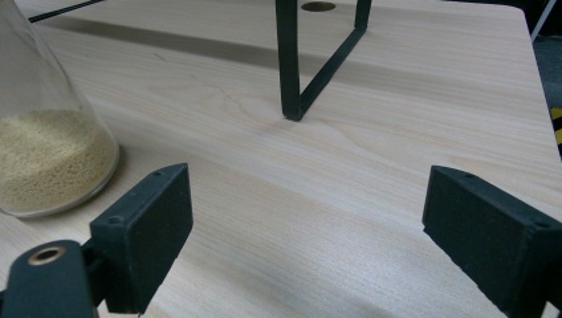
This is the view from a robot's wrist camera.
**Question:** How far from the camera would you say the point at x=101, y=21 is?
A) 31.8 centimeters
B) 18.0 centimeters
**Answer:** A)

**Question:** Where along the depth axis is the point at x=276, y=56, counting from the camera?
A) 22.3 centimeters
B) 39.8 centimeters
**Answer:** A)

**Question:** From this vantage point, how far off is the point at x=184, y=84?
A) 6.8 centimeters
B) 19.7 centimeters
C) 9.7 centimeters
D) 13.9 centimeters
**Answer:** B)

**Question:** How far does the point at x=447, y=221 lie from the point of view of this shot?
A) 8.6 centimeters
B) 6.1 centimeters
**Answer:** B)

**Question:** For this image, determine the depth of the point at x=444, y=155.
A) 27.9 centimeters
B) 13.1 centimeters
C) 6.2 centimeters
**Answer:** B)

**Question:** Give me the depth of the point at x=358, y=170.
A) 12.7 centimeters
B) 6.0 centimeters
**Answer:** A)

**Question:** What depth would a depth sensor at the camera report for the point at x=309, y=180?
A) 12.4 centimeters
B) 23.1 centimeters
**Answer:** A)

